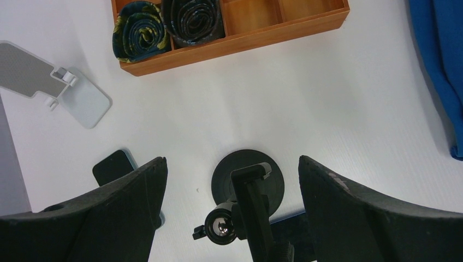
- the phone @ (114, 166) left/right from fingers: Left by 20 centimeters.
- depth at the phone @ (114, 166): 39 centimeters.
